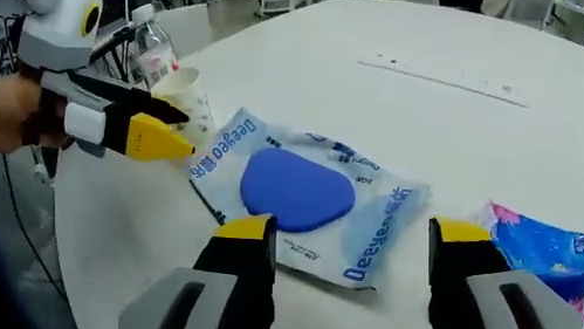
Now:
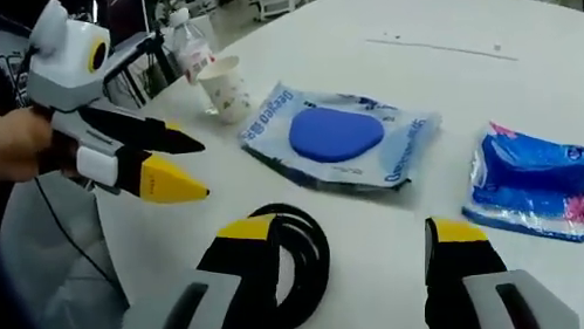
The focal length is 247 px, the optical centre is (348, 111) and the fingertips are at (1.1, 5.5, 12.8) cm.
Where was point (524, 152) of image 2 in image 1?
[526, 245]
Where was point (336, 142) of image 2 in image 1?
[294, 203]
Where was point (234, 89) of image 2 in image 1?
[189, 110]
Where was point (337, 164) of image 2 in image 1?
[290, 236]
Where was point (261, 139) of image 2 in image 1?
[210, 180]
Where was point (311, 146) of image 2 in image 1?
[264, 204]
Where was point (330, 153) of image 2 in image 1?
[284, 219]
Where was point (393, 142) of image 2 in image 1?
[364, 218]
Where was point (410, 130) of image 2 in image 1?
[388, 203]
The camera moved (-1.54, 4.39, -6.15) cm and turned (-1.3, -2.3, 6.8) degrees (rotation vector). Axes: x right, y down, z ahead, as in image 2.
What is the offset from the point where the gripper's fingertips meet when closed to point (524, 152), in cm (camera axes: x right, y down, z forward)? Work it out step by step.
Same point in image 1: (526, 245)
Lens distortion: too large to triangulate
Depth ~ 17.4 cm
Right of the camera ~ 15.4 cm
Down from the camera ~ 3.6 cm
From the fingertips = (right, down, depth) - fingertips = (15.4, 3.6, 17.4) - (1.1, 5.5, 12.8) = (14.3, -1.9, 4.6) cm
Between the fingers? no
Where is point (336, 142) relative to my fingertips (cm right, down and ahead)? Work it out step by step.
Same point in image 1: (294, 203)
Lens distortion: too large to triangulate
Depth ~ 24.9 cm
Right of the camera = (x - centre x) * depth / focal length = (336 - 348) * 24.9 / 247 = -1.2 cm
Down from the camera = (y - centre y) * depth / focal length = (142 - 111) * 24.9 / 247 = 3.1 cm
From the fingertips = (right, down, depth) - fingertips = (-1.2, 3.1, 24.9) - (1.1, 5.5, 12.8) = (-2.3, -2.4, 12.1) cm
Between the fingers? no
